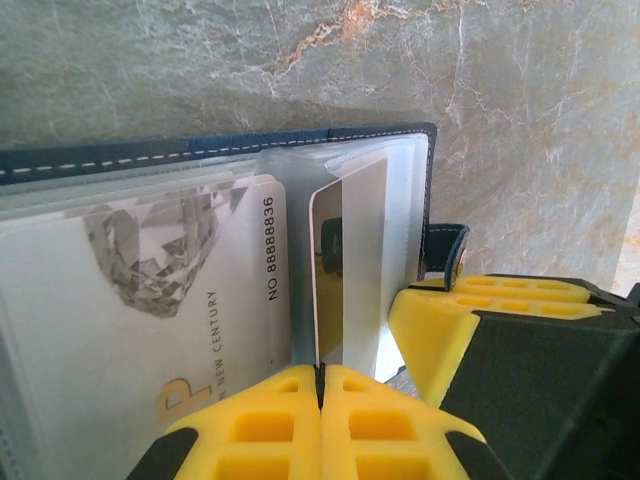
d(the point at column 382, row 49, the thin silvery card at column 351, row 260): 6.9 centimeters
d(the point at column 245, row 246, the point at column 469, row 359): 7.2 centimeters
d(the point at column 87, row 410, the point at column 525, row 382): 10.7 centimeters
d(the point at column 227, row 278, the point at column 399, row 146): 7.5 centimeters
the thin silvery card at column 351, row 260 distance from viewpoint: 12.4 centimeters
